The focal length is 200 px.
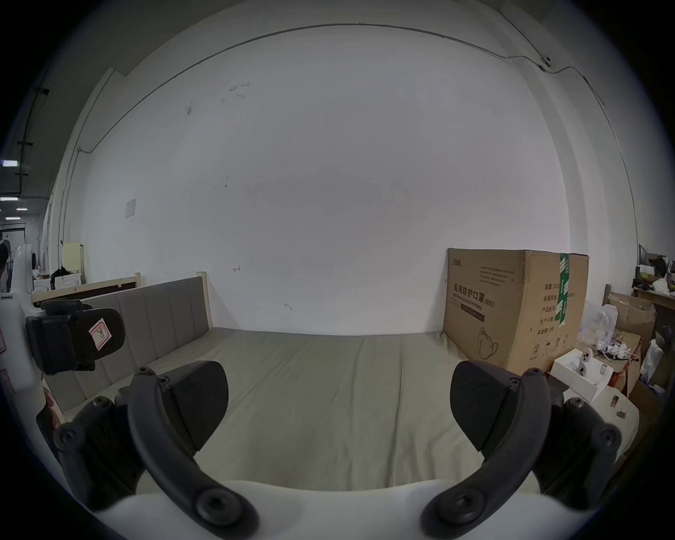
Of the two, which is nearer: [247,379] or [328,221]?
[247,379]

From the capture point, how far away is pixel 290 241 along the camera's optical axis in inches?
43.22

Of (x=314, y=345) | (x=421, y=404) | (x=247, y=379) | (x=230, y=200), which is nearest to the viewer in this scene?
(x=421, y=404)

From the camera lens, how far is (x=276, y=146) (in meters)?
1.05

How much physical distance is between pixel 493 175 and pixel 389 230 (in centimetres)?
84.8

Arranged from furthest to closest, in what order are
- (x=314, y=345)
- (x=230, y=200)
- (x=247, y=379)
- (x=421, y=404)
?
(x=230, y=200) > (x=314, y=345) > (x=247, y=379) > (x=421, y=404)

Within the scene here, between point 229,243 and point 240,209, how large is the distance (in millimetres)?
223

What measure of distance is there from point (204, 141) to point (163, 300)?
3.824ft

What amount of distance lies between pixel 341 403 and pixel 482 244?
115.1cm

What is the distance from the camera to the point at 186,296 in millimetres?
945

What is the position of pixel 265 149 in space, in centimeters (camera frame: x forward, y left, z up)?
(105.4, 44.8, 75.7)

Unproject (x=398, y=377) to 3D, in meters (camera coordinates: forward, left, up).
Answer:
(0.669, -0.234, -0.408)

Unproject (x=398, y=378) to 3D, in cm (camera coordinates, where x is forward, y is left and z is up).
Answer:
(66.1, -23.0, -40.9)

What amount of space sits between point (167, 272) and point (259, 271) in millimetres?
864

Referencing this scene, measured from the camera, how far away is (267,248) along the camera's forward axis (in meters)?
1.11

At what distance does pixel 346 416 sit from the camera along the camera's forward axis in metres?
0.49

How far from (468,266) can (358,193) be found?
2.255 ft

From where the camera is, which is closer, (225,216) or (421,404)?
(421,404)

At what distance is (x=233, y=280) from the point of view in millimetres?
1148

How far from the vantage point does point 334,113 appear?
100.1 centimetres

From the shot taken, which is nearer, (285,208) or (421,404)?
(421,404)

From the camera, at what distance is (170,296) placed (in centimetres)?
81.9

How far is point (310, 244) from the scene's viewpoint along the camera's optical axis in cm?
109.2
